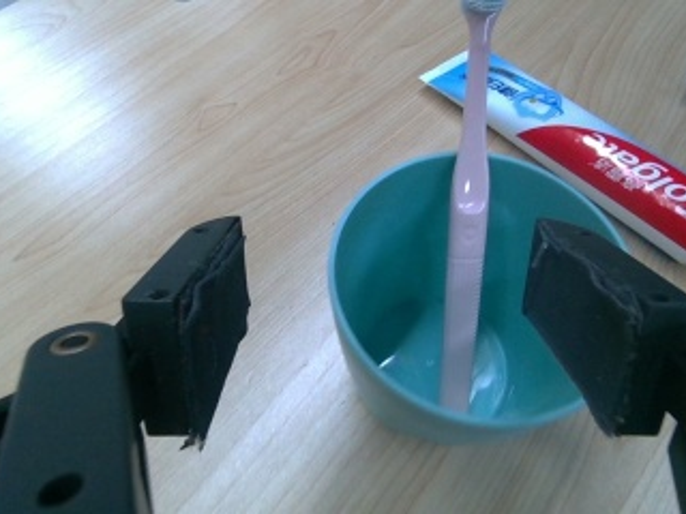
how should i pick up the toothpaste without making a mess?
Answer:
grip the tube gently and don't squeeze it hard, so nothing gets pushed out.
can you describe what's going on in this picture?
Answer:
a teal cup with a pale pink toothbrush standing in it sits on a light wood-grain surface, with a red, white and blue colgate tube lying behind it. black gripper fingers reach in from the left and right edges, and the one on the right overlaps the cup.
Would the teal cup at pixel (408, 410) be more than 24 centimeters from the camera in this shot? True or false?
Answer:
false
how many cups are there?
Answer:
there's just one cup.
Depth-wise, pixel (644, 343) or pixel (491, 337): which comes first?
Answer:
Pixel (644, 343), by the look of it.
